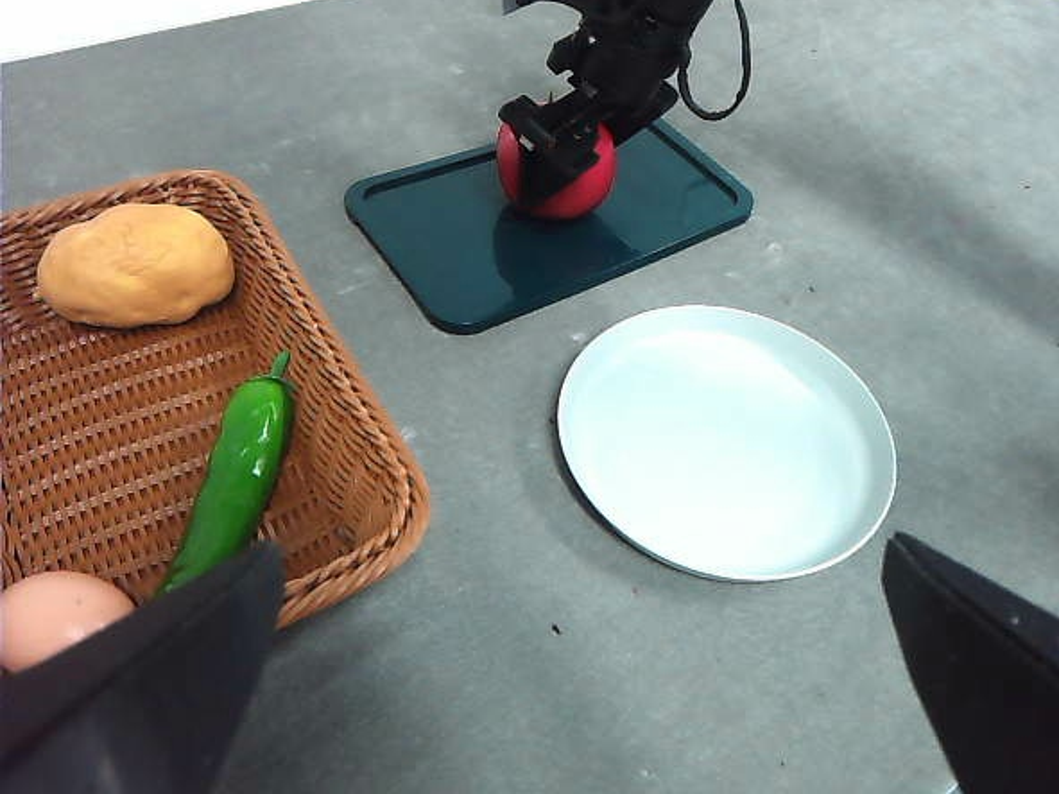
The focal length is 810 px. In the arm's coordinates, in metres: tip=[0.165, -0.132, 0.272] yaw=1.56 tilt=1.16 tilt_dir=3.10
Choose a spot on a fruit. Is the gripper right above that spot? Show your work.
Fruit: pixel (583, 190)
Where the gripper would land: below the picture
Offset right in the picture ≈ 0.011 m
Offset up in the picture ≈ 0.403 m
Picture right, in the arm's axes = (cos(yaw), sin(yaw)) = (cos(1.56), sin(1.56)) = (0.011, 1.000)
Picture up, in the arm's axes = (-sin(yaw), cos(yaw)) = (-1.000, 0.011)
Move = offset right * picture right + offset up * picture up = 0.011 * (0.011, 1.000) + 0.403 * (-1.000, 0.011) = (-0.403, 0.015) m
Target = tip + move = (0.165, -0.132) + (-0.403, 0.015) = (-0.238, -0.117) m
Length of the move = sqrt((-0.403)^2 + 0.015^2) = 0.403 m
Lined up (within 0.02 m)? 0.403 >= 0.02, so no
